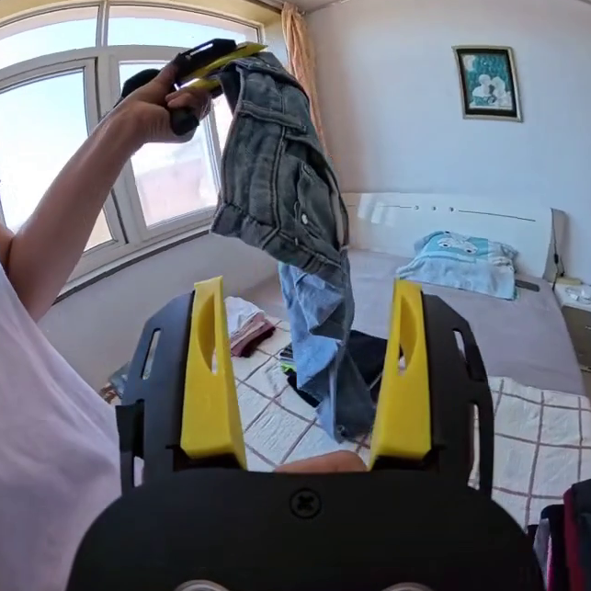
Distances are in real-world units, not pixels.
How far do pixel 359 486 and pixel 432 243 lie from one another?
199.6 cm

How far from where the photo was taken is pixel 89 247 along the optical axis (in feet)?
3.72

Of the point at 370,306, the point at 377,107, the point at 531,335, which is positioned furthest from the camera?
the point at 377,107

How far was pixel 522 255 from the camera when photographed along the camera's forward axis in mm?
1443

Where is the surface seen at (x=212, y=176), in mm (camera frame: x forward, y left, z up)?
(1675, 592, 847)

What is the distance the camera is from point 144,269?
1199 mm

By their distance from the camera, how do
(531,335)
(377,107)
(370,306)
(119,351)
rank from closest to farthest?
1. (531,335)
2. (119,351)
3. (370,306)
4. (377,107)

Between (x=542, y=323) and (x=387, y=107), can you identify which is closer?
(x=542, y=323)

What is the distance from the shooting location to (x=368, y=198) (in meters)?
2.12

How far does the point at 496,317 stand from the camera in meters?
1.09

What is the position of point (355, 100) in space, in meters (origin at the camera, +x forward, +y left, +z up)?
(1.795, -0.478, 1.662)

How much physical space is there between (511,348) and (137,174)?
2.14 metres

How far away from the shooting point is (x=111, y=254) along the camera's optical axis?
3.951 ft

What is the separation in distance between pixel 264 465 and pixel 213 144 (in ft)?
6.10

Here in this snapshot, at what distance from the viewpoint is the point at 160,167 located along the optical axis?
4.500 feet

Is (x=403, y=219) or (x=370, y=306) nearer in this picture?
(x=370, y=306)

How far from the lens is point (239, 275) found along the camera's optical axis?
5.597ft

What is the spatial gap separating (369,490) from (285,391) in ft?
3.07

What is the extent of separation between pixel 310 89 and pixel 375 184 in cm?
97.1

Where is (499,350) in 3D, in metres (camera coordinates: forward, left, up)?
(0.881, -0.886, -0.230)

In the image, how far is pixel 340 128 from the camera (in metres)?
1.98

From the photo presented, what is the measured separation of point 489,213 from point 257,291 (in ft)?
5.96

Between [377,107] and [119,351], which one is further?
[377,107]
